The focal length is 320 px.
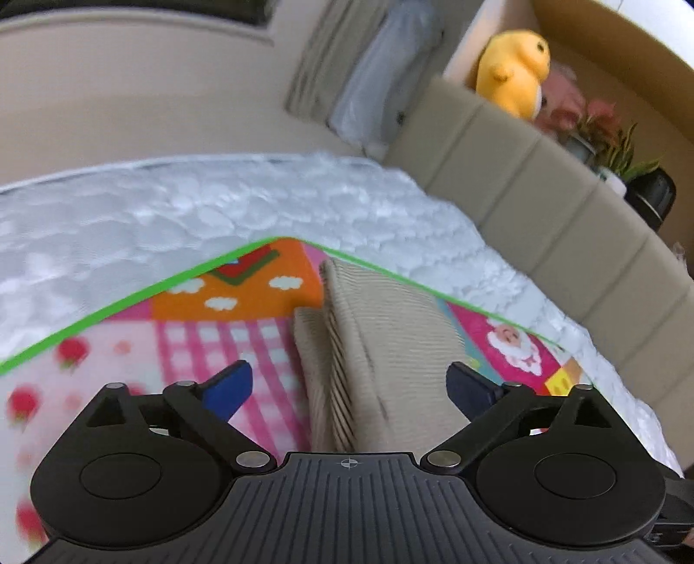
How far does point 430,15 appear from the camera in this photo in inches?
40.90

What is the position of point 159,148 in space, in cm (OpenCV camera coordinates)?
(-49.2, -36.3, 69.1)

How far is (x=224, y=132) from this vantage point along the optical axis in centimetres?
91.1

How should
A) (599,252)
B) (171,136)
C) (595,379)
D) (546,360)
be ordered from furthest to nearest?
(171,136), (599,252), (595,379), (546,360)

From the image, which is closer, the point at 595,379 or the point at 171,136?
the point at 595,379

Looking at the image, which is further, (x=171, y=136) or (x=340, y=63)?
(x=340, y=63)

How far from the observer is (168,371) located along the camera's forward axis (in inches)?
8.14

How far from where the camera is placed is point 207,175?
43.9 centimetres

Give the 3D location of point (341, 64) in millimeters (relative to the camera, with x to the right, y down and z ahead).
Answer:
(-29, -1028, 1253)

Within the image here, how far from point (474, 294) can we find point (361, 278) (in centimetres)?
32.2

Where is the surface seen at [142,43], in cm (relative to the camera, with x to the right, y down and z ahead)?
(-72.4, -86.2, 72.6)

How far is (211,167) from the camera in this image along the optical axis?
0.459 m

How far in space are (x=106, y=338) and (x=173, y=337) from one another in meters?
0.057

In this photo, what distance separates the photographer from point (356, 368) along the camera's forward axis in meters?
0.204

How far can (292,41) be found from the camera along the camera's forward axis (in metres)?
1.119

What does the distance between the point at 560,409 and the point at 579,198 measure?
2.485ft

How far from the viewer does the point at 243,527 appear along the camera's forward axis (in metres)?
0.042

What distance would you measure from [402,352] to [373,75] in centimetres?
142.5

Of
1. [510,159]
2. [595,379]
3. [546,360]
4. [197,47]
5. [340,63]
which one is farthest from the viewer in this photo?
[340,63]

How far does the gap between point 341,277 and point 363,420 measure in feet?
0.373

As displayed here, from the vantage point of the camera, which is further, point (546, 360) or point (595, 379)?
point (595, 379)

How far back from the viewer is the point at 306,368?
25.1cm

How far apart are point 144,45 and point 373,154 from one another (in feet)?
3.380
